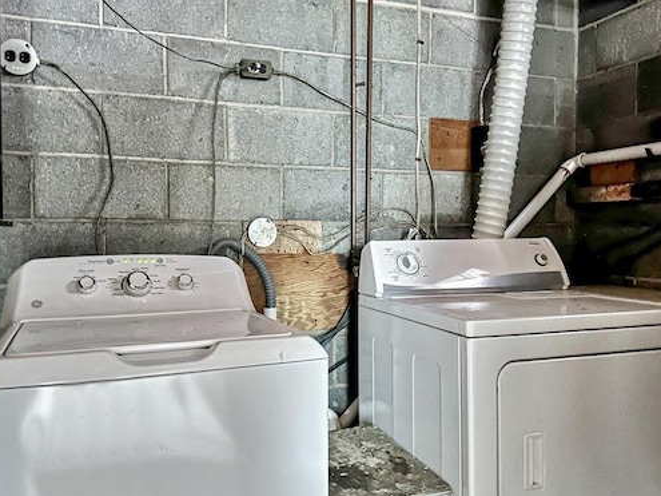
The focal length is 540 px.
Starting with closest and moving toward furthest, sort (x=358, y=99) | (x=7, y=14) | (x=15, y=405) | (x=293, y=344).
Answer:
1. (x=15, y=405)
2. (x=293, y=344)
3. (x=7, y=14)
4. (x=358, y=99)

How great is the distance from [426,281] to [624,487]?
74 centimetres

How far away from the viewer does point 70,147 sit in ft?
5.43

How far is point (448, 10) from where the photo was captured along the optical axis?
2.10 m

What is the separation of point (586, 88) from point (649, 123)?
13.8 inches

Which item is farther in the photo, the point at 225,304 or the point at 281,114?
the point at 281,114

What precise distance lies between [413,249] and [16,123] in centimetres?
127

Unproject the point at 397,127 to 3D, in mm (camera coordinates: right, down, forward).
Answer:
(244, -442, 2027)

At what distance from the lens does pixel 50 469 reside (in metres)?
0.87

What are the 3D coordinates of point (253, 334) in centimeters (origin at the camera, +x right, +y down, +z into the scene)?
(-16, 18, 110)

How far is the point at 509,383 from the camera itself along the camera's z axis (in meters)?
1.25

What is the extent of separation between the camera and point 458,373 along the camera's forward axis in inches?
48.6

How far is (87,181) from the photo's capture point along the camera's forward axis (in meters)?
1.67

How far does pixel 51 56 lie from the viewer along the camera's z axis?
1.63 m

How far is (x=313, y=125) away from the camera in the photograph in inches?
75.5

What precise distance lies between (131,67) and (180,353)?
1088mm

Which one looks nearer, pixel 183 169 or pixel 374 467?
pixel 374 467

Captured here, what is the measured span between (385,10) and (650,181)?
1.12m

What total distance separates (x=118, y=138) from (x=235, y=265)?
57 cm

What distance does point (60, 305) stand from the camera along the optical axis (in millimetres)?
1361

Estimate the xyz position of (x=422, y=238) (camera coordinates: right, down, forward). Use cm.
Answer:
(35, -3, 206)

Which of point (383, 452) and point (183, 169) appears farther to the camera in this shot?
point (183, 169)

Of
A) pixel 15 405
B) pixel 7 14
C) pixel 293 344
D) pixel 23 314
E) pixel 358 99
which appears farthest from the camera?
pixel 358 99
